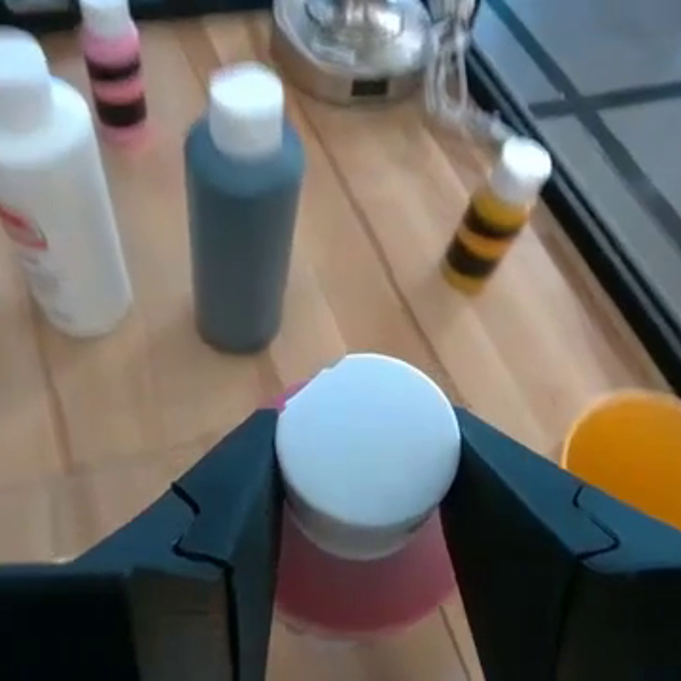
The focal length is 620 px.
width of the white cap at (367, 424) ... 26 millimetres
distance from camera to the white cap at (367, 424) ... 93 millimetres
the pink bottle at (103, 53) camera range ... 363 millimetres
